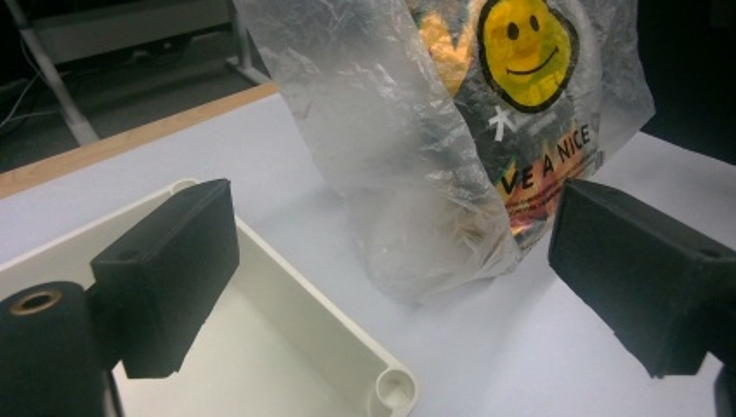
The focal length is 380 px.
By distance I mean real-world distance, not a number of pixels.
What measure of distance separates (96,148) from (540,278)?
1.528 ft

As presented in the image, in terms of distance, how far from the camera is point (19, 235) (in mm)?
301

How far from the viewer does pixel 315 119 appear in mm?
224

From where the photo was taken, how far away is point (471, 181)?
0.200 m

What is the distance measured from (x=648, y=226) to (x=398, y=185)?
0.513ft

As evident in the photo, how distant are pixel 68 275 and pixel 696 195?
22.50 inches

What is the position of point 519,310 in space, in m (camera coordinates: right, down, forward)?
(0.118, 0.079, 0.287)

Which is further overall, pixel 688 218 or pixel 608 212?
pixel 688 218

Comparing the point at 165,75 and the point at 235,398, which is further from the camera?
the point at 165,75

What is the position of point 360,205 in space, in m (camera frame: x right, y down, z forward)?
(-0.004, -0.001, 0.256)

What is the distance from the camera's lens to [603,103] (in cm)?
30.8

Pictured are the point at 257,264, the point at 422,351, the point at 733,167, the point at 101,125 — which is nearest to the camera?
the point at 257,264

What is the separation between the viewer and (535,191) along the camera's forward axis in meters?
0.265

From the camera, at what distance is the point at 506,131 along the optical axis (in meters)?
0.251

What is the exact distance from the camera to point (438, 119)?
0.190 meters

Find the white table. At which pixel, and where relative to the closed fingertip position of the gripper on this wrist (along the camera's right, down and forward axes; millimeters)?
[287,183], offset (-88, -31, 256)

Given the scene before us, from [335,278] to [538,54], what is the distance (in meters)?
0.226

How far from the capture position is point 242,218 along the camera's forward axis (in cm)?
33.2
